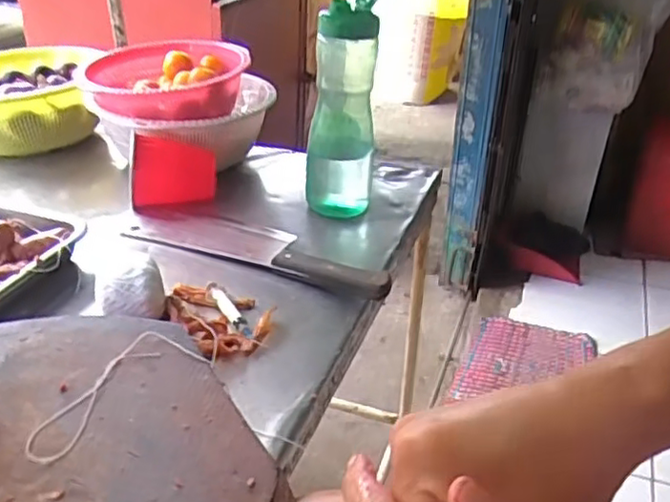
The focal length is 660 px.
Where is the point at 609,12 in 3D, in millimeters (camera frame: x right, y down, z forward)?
(696, -600, 1742)

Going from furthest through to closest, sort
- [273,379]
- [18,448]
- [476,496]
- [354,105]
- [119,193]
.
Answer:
[119,193]
[354,105]
[273,379]
[18,448]
[476,496]

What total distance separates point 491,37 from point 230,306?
118.0 cm

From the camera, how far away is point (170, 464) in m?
0.398

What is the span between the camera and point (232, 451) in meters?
0.407

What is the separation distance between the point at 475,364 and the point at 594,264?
2.401 ft

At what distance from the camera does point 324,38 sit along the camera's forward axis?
777 mm

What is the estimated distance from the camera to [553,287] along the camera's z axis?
192.2 cm

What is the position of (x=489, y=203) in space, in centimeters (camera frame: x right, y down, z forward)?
(45.7, -13.7, 198.2)

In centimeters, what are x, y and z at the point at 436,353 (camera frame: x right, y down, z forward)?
(28.5, 28.9, 183.4)

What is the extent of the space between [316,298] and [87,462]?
1.182 ft

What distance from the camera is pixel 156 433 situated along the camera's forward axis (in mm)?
421

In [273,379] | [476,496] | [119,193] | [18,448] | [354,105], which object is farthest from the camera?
[119,193]

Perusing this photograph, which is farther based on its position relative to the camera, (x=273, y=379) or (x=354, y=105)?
(x=354, y=105)

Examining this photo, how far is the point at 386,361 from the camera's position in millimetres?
1865

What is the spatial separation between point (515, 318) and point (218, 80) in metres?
1.177

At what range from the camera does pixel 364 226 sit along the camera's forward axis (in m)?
0.852

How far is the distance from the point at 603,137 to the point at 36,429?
1.950 m

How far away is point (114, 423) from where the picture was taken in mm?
429

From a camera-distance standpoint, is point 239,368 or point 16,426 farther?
point 239,368

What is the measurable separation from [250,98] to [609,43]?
3.810ft

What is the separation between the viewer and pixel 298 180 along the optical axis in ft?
3.657

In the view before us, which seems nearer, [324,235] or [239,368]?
[239,368]
